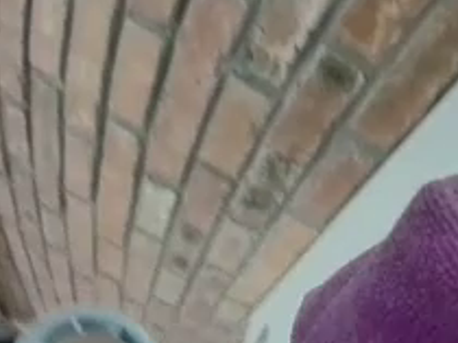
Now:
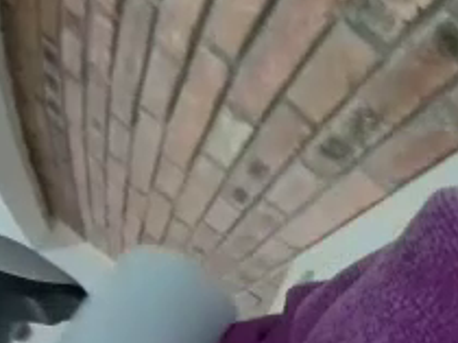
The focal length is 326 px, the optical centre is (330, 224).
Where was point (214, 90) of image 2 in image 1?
[131, 163]
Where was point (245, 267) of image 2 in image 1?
[205, 335]
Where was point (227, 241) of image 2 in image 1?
[182, 312]
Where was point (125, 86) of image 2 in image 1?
[47, 173]
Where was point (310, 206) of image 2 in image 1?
[250, 260]
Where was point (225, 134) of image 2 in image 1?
[151, 204]
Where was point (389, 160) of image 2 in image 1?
[310, 199]
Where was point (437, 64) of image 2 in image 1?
[327, 98]
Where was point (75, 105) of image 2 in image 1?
[5, 200]
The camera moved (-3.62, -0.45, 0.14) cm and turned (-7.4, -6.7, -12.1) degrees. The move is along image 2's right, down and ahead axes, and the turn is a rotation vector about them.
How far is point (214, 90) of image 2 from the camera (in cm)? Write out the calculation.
In image 1: (131, 163)
Lens distortion: too large to triangulate
Depth ≈ 37.5 cm
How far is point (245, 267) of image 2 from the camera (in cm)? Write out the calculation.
In image 1: (205, 335)
Lens distortion: too large to triangulate
Depth ≈ 70.7 cm
